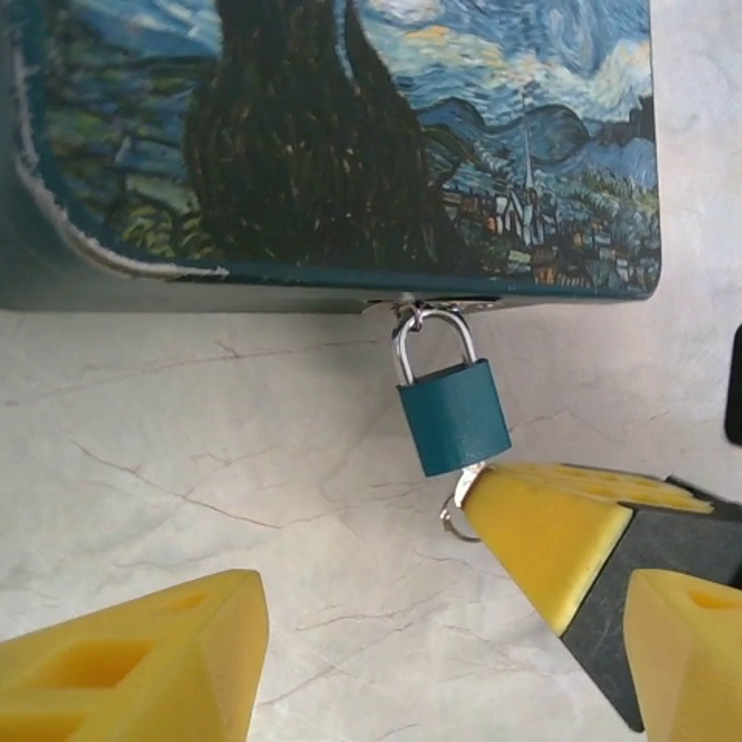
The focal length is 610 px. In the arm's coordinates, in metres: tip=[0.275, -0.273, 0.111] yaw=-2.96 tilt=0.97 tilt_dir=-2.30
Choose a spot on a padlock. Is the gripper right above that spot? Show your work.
Padlock: pixel (452, 405)
Going straight down, the gripper lands at: (168, 532)
Gap right in the picture ≈ 0.043 m
Gap up in the picture ≈ 0.032 m
Picture right, in the arm's axes = (cos(yaw), sin(yaw)) = (cos(-2.96), sin(-2.96)) = (-0.984, -0.181)
Picture up, in the arm's axes = (-sin(yaw), cos(yaw)) = (0.181, -0.984)
Move = gap right · picture right + gap up · picture up = 0.043 · (-0.984, -0.181) + 0.032 · (0.181, -0.984) = (-0.037, -0.039) m
New position = tip + move = (0.275, -0.273) + (-0.037, -0.039) = (0.238, -0.312) m
Distance to move = √((-0.037)² + (-0.039)²) = 0.054 m
Lined up (within 0.02 m)? 0.054 ≥ 0.02, so no
